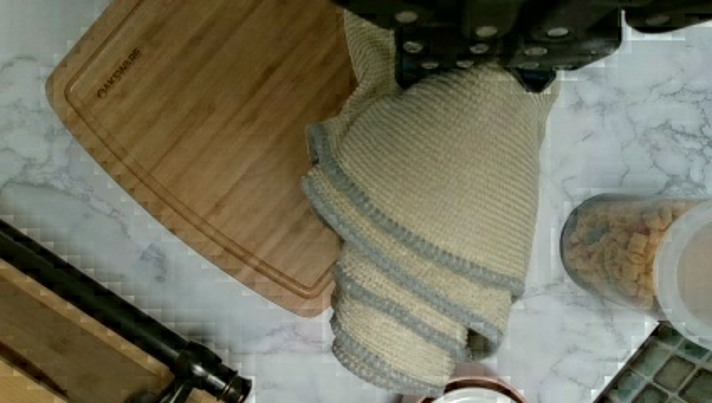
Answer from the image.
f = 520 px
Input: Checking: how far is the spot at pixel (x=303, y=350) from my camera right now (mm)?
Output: 469 millimetres
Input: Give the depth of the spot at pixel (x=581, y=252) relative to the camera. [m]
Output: 0.442 metres
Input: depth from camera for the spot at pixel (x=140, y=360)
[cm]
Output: 43.4 centimetres
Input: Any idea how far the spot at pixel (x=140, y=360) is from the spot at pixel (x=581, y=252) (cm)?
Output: 38.2 centimetres
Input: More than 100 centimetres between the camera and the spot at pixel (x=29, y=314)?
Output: no
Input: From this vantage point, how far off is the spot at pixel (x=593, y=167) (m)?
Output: 0.477 metres
